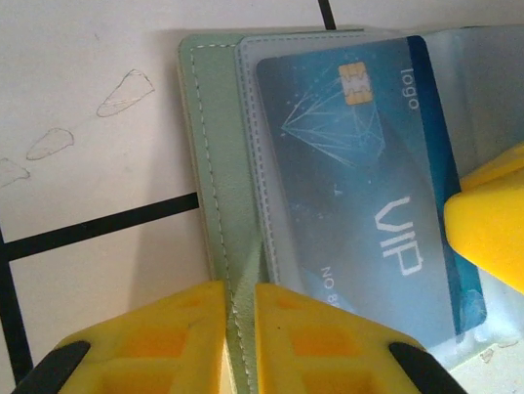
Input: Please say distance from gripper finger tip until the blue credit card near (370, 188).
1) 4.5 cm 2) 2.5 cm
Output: 1
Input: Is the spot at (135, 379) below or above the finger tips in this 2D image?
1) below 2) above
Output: 1
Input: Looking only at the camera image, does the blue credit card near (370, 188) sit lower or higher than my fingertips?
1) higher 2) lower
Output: 1
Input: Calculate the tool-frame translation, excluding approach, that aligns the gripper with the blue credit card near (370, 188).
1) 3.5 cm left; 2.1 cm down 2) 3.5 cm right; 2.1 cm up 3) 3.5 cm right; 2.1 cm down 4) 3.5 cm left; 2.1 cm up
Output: 2
